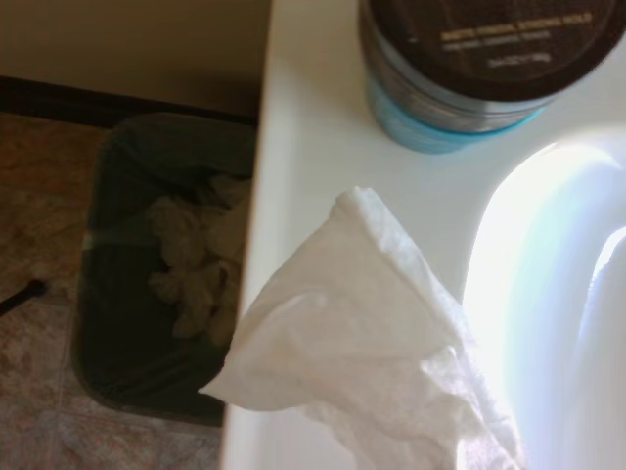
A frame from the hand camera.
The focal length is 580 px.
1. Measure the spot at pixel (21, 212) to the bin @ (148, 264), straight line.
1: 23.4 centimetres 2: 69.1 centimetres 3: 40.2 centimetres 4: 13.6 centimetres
3
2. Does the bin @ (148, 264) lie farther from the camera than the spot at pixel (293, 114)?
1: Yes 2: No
1
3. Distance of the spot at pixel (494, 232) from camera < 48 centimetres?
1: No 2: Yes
2
